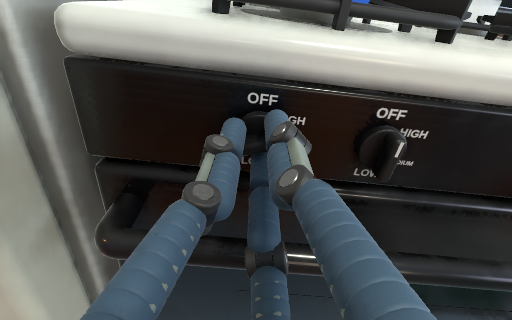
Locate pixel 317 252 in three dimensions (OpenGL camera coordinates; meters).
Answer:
(0.016, -0.024, -0.068)

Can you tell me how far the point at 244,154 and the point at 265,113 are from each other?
32 mm

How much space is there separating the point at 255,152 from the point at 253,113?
1.07 inches

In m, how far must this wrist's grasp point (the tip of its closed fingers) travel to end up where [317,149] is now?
0.054

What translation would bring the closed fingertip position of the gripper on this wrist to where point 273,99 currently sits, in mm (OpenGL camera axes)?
(11, 30, -10)

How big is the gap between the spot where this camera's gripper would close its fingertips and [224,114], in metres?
0.035

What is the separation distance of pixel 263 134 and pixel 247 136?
11 mm

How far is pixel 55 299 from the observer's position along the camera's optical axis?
0.215 m

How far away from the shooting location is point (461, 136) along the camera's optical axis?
0.189 metres

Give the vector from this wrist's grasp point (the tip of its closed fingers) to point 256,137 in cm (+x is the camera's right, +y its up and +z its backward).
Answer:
(-0.1, 0.4, -0.6)

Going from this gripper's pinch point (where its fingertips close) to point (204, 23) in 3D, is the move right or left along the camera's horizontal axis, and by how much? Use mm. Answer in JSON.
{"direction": "left", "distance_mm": 32}

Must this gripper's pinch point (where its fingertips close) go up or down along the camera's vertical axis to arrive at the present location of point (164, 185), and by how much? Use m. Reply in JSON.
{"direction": "down", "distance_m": 0.031}

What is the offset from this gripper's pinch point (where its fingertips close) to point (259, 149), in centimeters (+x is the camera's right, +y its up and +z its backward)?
(0.1, -0.4, -0.2)

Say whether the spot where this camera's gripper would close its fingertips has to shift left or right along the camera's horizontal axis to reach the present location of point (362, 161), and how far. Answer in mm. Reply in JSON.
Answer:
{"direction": "right", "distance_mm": 77}

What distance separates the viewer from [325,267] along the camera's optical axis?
0.206 feet

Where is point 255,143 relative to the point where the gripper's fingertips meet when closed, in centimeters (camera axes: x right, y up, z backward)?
(-0.1, 0.0, -0.1)

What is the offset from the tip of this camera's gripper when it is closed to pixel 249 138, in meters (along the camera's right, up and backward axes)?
(-0.005, 0.004, -0.007)

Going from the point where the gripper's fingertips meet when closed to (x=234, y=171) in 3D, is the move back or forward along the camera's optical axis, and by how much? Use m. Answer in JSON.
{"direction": "back", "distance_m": 0.045}

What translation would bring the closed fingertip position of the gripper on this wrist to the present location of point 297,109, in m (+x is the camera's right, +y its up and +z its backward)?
(0.028, 0.024, -0.013)

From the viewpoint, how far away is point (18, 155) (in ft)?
0.542
